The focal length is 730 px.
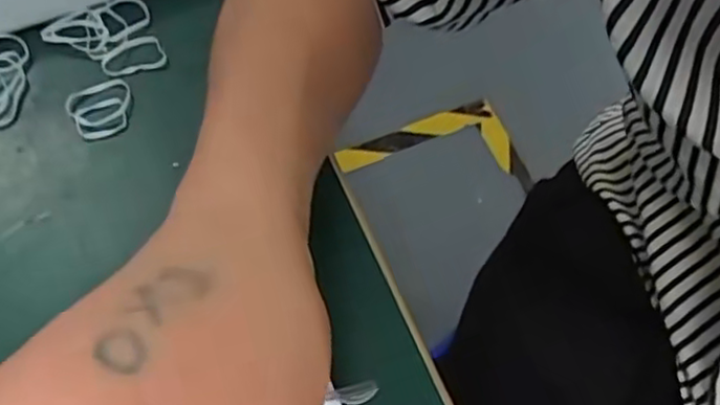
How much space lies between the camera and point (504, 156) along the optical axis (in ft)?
4.144

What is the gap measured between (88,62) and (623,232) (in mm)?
332

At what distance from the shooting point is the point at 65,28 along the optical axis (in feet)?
1.266

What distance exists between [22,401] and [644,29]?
0.746 feet

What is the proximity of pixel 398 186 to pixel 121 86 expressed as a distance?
0.691m

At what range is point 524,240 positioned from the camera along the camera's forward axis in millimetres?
508

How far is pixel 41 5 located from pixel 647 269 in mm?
375

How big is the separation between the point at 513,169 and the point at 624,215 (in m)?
0.771

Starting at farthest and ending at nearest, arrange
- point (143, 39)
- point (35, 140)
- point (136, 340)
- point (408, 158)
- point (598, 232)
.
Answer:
point (408, 158) → point (598, 232) → point (143, 39) → point (35, 140) → point (136, 340)

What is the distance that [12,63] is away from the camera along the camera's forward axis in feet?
1.225

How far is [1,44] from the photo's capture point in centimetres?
37.8

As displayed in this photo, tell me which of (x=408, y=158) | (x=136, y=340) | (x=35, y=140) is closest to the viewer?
(x=136, y=340)

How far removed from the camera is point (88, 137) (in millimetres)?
363

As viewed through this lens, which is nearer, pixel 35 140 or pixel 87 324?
pixel 87 324

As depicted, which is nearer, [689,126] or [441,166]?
[689,126]

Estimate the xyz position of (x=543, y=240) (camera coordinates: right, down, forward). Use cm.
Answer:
(12.5, 2.6, 49.6)

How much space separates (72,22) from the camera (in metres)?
0.389

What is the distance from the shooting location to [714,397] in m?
0.399

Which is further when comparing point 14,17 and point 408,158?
point 408,158

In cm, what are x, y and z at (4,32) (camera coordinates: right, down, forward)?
(-18.4, -8.8, 37.9)

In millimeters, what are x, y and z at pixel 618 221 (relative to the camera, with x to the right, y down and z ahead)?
(166, 12, 465)

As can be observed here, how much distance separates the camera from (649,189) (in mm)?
441
